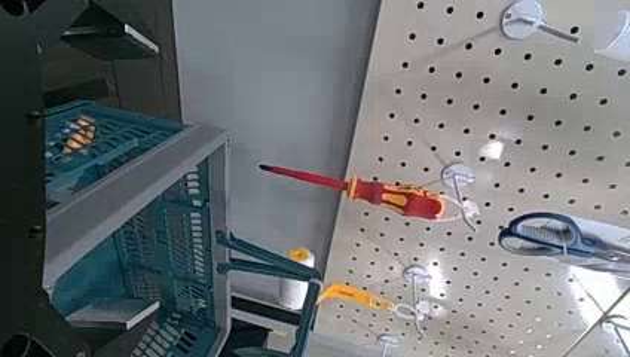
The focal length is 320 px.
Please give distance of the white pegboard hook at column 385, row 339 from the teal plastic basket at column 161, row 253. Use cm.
around 41.2 cm
